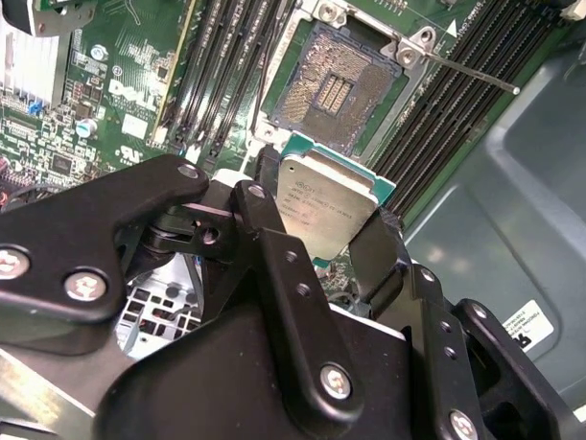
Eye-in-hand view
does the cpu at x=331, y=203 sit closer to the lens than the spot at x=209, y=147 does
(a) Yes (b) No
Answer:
(a) Yes
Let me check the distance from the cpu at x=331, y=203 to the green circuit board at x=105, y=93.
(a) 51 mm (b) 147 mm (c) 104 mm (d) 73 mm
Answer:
(b) 147 mm
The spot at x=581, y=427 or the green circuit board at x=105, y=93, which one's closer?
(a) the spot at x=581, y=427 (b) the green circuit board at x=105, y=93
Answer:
(a) the spot at x=581, y=427
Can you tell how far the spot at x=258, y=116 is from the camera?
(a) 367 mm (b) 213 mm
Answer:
(b) 213 mm
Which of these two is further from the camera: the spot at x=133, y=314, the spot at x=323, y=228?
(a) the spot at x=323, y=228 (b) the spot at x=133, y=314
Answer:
(b) the spot at x=133, y=314
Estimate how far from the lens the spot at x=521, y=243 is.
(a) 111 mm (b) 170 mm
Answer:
(b) 170 mm
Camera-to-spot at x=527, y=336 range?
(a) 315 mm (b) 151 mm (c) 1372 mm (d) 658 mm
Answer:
(b) 151 mm
